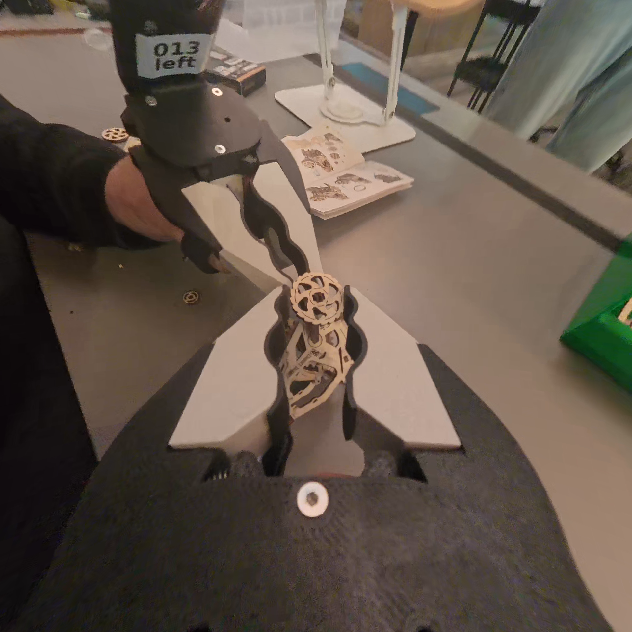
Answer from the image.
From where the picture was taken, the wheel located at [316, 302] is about 0.15 m away.
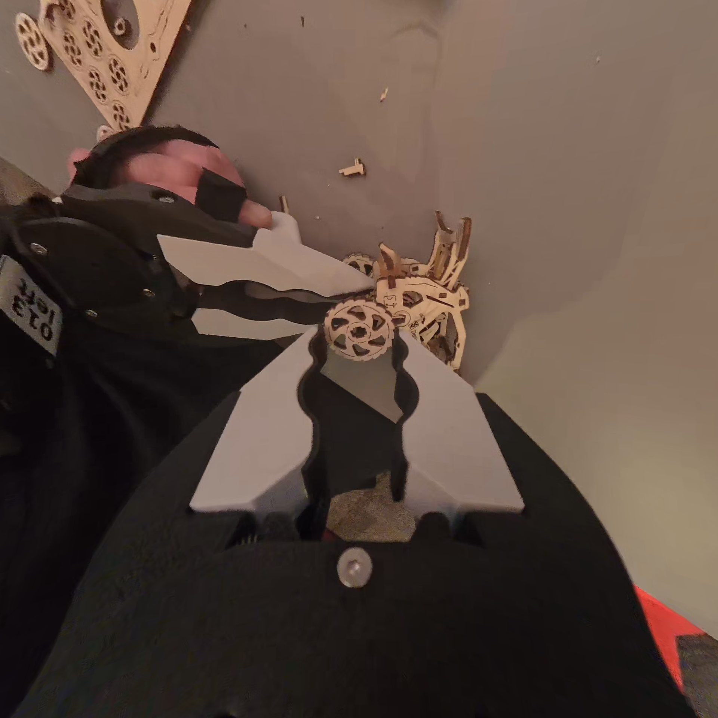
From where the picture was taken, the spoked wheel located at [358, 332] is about 0.14 m away.
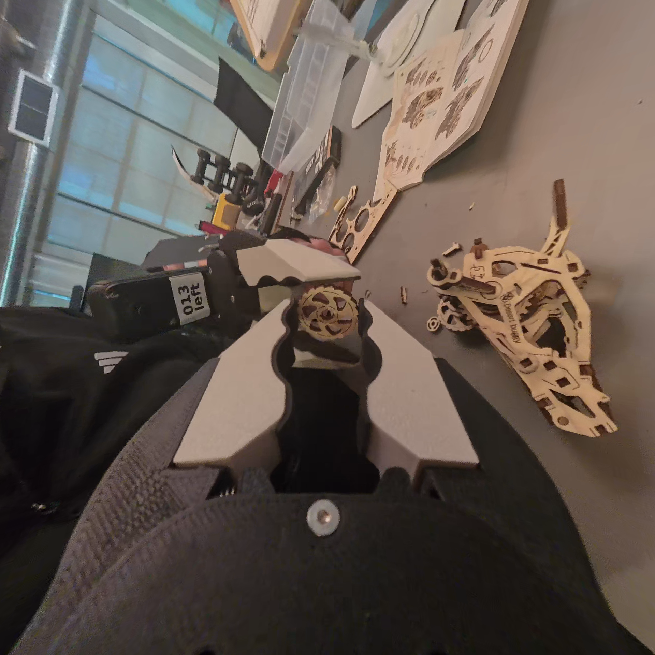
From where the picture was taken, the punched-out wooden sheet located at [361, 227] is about 0.39 m away.
